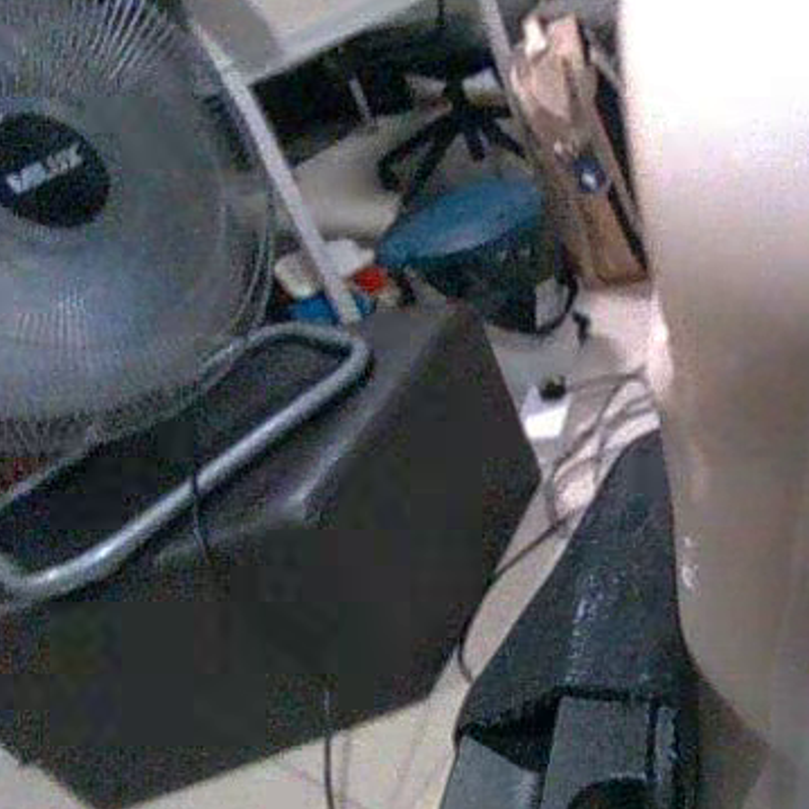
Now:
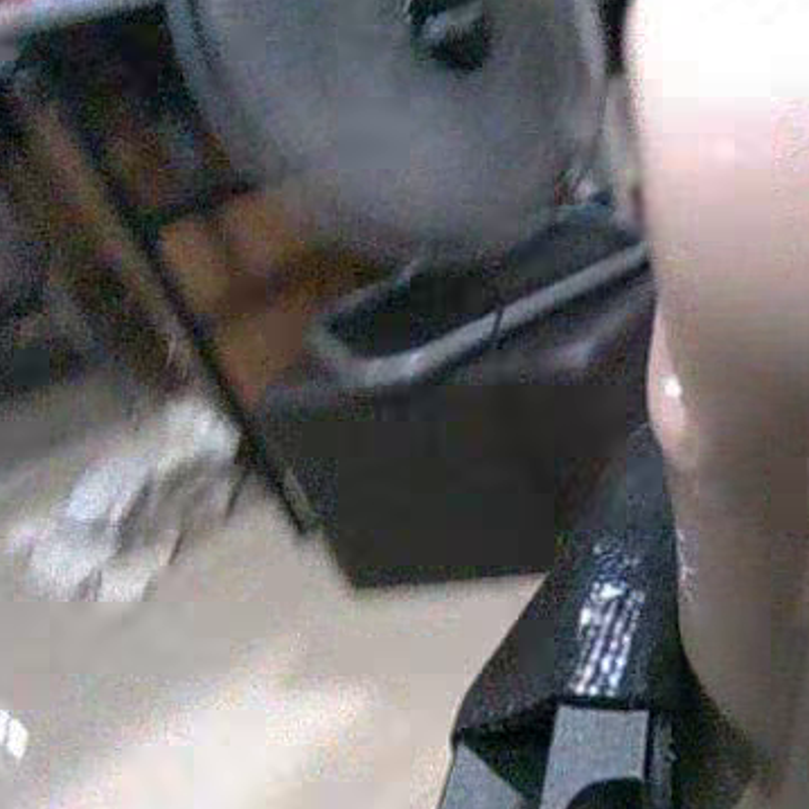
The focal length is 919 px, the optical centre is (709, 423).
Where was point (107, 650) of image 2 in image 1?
out of view
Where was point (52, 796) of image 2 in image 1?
out of view
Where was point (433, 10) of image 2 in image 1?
[14, 164]
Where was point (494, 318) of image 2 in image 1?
[190, 484]
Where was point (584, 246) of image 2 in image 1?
[285, 378]
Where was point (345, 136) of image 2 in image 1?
out of view
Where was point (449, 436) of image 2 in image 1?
[165, 623]
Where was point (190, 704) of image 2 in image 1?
out of view
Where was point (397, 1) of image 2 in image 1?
out of view
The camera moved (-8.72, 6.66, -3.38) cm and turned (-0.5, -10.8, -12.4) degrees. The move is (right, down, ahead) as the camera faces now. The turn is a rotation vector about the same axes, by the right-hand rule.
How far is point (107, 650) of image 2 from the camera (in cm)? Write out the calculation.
Match in image 1: out of view, so can't triangulate
Depth by eye ≈ 101.9 cm
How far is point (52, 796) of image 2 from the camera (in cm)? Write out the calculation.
Match in image 1: out of view, so can't triangulate
Depth by eye ≈ 88.2 cm
